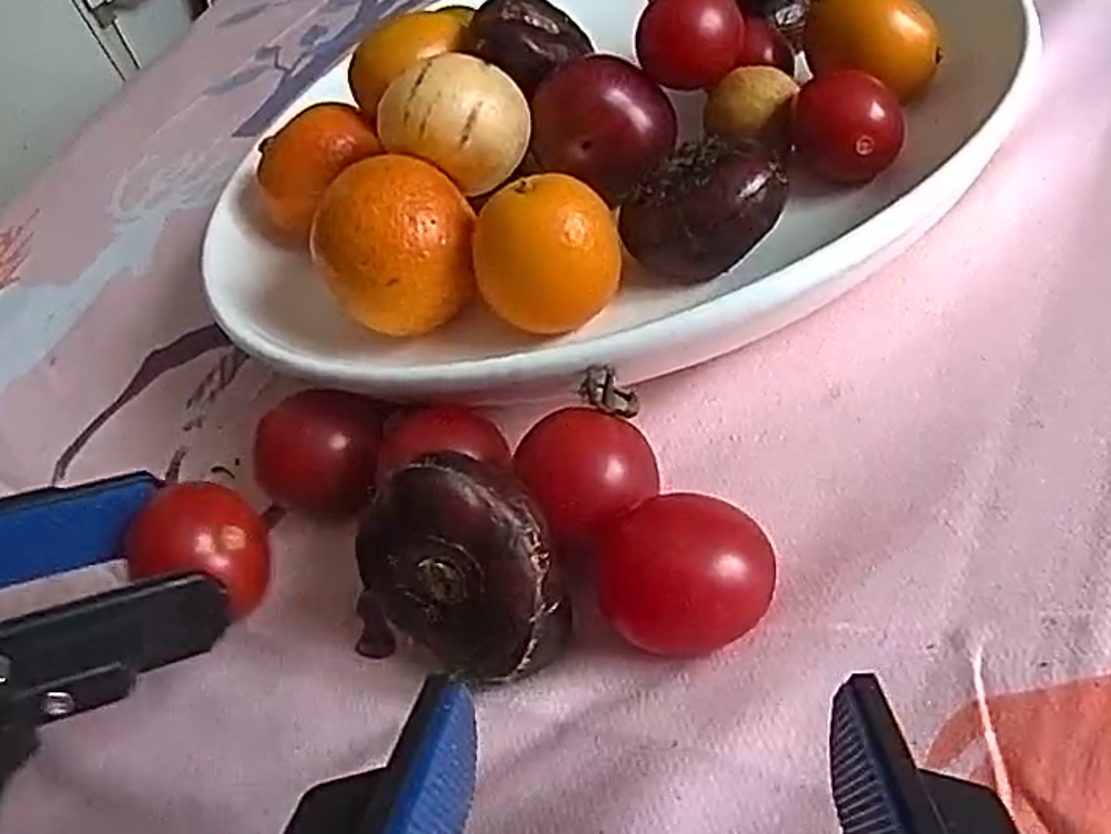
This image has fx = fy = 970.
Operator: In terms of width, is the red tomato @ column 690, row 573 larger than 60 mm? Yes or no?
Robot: no
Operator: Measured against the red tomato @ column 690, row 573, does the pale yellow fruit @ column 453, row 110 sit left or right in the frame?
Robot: left
